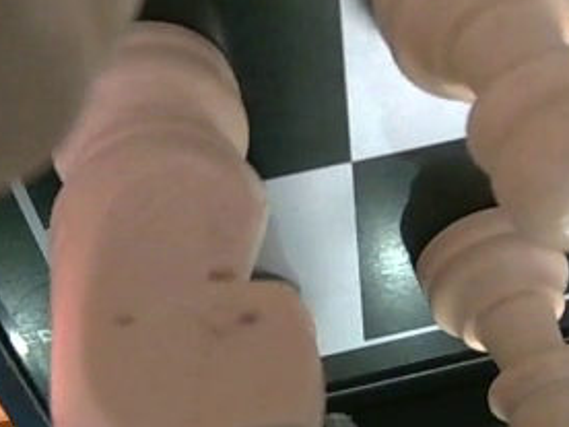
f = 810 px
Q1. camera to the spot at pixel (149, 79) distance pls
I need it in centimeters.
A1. 6.1

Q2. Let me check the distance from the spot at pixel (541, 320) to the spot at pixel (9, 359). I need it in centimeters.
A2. 5.9

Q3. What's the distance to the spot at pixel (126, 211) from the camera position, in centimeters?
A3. 5.1

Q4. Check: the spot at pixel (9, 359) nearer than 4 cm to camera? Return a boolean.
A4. false

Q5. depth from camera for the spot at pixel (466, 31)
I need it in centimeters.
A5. 6.1

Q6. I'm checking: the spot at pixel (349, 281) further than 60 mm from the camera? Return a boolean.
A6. true

